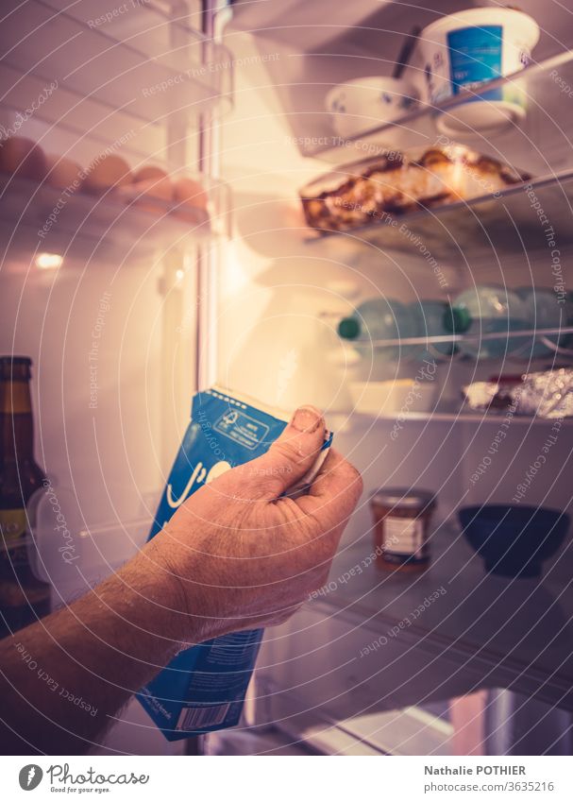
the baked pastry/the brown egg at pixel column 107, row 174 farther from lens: The baked pastry
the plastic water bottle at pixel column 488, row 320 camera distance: 737 mm
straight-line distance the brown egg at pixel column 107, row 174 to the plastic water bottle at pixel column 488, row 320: 390 mm
